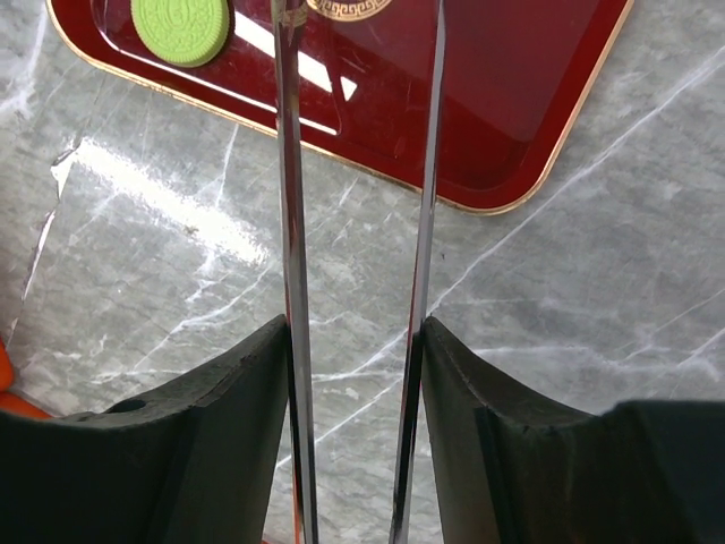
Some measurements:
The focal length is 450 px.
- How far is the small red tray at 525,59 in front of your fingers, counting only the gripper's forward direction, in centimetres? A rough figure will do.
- ~12 cm
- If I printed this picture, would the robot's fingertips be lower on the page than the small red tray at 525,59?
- Yes
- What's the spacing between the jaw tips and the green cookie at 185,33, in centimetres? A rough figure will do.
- ~16 cm
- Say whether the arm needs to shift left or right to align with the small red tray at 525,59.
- Right
